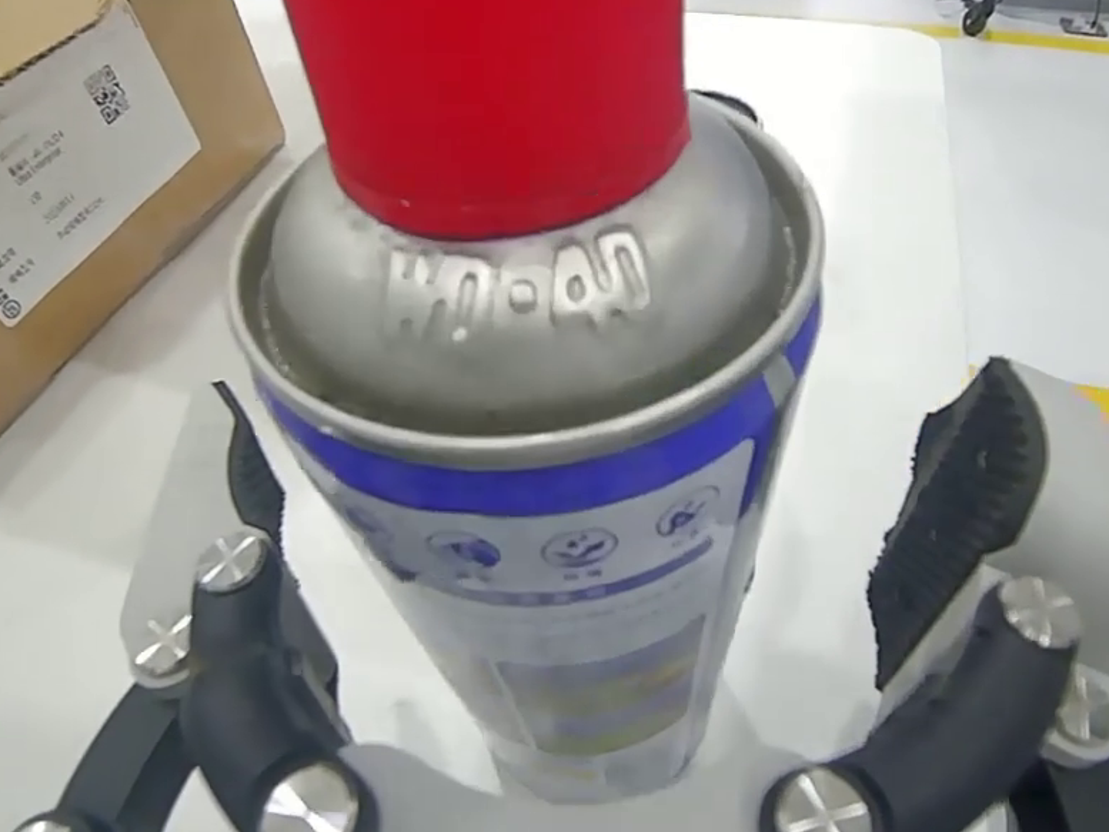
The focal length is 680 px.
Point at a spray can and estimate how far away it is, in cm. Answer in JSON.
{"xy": [528, 317], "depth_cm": 6.0}
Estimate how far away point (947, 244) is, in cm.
29.4
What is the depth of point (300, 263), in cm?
6.9
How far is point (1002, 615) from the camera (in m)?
0.07
